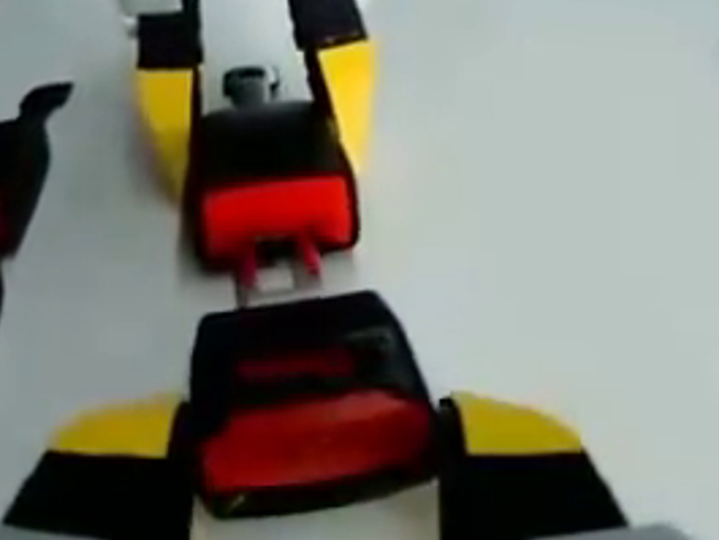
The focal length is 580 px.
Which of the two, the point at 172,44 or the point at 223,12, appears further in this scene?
the point at 223,12

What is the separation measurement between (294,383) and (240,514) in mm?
31

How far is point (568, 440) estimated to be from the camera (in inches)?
3.78

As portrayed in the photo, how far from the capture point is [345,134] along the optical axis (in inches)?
7.86

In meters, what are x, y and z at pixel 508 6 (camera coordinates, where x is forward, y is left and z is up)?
(0.379, -0.114, 0.187)

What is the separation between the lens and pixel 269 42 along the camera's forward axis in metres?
0.327

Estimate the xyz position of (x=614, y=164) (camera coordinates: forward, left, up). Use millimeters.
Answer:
(218, -106, 39)

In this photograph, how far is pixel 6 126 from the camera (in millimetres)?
200

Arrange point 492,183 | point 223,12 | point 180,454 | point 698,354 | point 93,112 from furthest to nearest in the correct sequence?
point 223,12 > point 93,112 > point 492,183 > point 698,354 > point 180,454

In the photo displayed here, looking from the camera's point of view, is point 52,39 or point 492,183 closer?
point 492,183

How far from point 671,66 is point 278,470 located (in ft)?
1.063

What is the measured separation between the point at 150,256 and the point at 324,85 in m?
0.084

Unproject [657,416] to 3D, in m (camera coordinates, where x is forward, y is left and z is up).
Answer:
(0.132, -0.077, -0.041)

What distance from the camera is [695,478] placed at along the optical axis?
0.117 m

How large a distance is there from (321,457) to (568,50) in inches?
11.71

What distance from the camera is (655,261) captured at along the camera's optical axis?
6.89 inches

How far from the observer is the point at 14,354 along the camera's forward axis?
5.74 inches

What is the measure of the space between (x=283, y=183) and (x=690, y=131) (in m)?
0.203

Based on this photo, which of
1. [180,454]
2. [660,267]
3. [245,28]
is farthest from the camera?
[245,28]

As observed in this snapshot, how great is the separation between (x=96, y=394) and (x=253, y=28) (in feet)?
0.925

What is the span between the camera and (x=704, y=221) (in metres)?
0.189

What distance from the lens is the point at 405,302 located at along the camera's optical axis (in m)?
0.166

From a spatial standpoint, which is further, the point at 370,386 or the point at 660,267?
the point at 660,267
